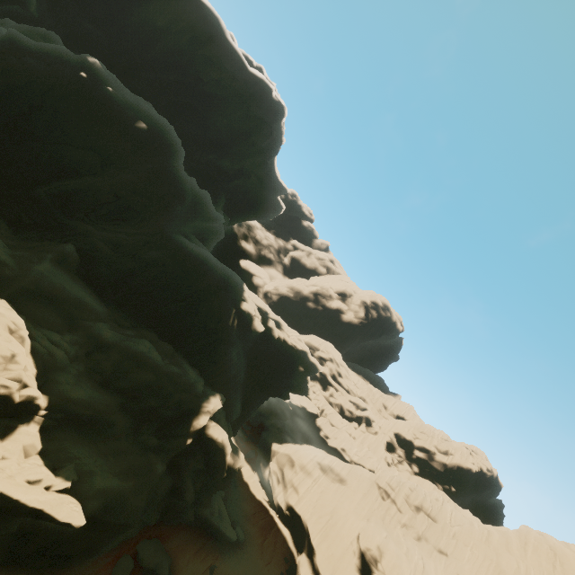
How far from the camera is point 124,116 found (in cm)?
2109

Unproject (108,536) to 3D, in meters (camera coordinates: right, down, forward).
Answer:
(-9.70, 13.50, 15.56)

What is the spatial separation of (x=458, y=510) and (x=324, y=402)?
2472 centimetres

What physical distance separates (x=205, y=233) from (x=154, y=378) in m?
24.0

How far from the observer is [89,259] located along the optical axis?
23.2 m

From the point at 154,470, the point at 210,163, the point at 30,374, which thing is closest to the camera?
the point at 30,374

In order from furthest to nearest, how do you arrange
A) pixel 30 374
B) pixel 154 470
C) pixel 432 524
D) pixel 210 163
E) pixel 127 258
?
pixel 210 163 → pixel 432 524 → pixel 127 258 → pixel 154 470 → pixel 30 374

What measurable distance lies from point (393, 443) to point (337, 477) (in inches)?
699

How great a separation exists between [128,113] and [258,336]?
2452 centimetres

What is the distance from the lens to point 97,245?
78.2 ft

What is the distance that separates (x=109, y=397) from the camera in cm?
1723

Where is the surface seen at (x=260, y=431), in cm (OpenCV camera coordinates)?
(-485, 2641, 5266)

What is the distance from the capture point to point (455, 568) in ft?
94.6

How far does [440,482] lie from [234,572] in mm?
37935

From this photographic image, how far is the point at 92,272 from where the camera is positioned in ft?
75.9

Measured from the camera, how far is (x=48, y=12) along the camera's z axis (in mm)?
31062

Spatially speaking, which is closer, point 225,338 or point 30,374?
point 30,374

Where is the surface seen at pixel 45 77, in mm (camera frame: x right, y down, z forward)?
(-15528, -13454, 18438)

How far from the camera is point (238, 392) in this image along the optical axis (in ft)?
104

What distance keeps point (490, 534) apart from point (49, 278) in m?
48.6

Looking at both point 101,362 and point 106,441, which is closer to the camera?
point 106,441

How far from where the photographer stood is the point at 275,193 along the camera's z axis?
59094 mm

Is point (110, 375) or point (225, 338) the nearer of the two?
point (110, 375)
